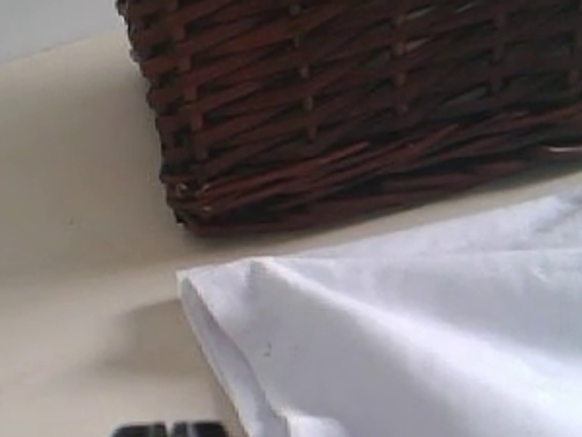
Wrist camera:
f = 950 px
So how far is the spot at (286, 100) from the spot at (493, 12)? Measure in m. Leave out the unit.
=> 0.090
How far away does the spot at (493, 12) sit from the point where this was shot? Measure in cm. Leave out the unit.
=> 41.0
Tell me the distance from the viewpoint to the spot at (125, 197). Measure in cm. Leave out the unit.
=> 49.2
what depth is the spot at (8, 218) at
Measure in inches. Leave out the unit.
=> 19.3
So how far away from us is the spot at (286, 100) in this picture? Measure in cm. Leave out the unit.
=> 41.0
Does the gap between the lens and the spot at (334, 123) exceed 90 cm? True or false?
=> false
